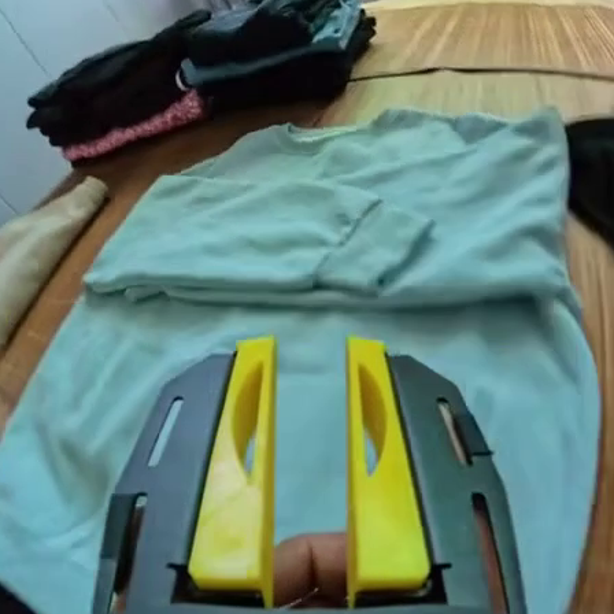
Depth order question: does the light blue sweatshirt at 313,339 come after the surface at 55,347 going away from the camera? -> no
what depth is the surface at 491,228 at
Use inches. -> 10.0in
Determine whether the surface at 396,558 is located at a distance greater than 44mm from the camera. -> yes
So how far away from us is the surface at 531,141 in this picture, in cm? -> 29.9cm
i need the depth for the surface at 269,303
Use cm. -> 31.1cm
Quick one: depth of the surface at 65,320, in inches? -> 16.5in
